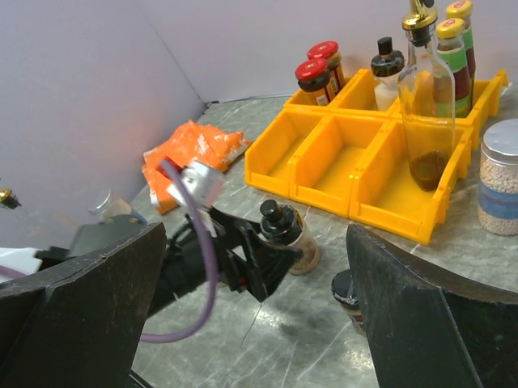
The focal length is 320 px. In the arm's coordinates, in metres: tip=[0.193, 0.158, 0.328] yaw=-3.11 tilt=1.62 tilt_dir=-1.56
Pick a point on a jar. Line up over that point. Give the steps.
Jar: pixel (498, 157)
Spot straight below the gripper: (380, 384)
Gap right in the picture ≈ 0.184 m
Gap up in the picture ≈ 0.166 m
Picture right, in the arm's axes = (cos(yaw), sin(yaw)) = (cos(-3.11), sin(-3.11)) = (-1.000, -0.032)
Picture up, in the arm's axes = (-sin(yaw), cos(yaw)) = (0.032, -1.000)
Move = gap right × picture right + gap up × picture up = 0.184 × (-1.000, -0.032) + 0.166 × (0.032, -1.000) = (-0.179, -0.172) m
Goal = tip + move = (0.193, 0.158) + (-0.179, -0.172) = (0.014, -0.014) m
Distance to move = √((-0.179)² + (-0.172)²) = 0.248 m
Already lined up (within 0.02 m)? 0.248 ≥ 0.02, so no
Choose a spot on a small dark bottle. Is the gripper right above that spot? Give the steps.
Small dark bottle: pixel (283, 226)
Spot straight below the gripper: (380, 384)
Gap right in the picture ≈ -0.068 m
Gap up in the picture ≈ 0.169 m
Picture right, in the arm's axes = (cos(yaw), sin(yaw)) = (cos(-3.11), sin(-3.11)) = (-1.000, -0.032)
Picture up, in the arm's axes = (-sin(yaw), cos(yaw)) = (0.032, -1.000)
Move = gap right × picture right + gap up × picture up = -0.068 × (-1.000, -0.032) + 0.169 × (0.032, -1.000) = (0.073, -0.167) m
Goal = tip + move = (0.193, 0.158) + (0.073, -0.167) = (0.266, -0.009) m
Distance to move = √(0.073² + (-0.167)²) = 0.182 m
Lined up (within 0.02 m)? 0.182 ≥ 0.02, so no
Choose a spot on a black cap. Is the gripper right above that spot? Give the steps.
Black cap: pixel (270, 210)
Spot straight below the gripper: (380, 384)
Gap right in the picture ≈ -0.076 m
Gap up in the picture ≈ 0.182 m
Picture right, in the arm's axes = (cos(yaw), sin(yaw)) = (cos(-3.11), sin(-3.11)) = (-1.000, -0.032)
Picture up, in the arm's axes = (-sin(yaw), cos(yaw)) = (0.032, -1.000)
Move = gap right × picture right + gap up × picture up = -0.076 × (-1.000, -0.032) + 0.182 × (0.032, -1.000) = (0.082, -0.180) m
Goal = tip + move = (0.193, 0.158) + (0.082, -0.180) = (0.275, -0.022) m
Distance to move = √(0.082² + (-0.180)²) = 0.198 m
Lined up (within 0.02 m)? 0.198 ≥ 0.02, so no
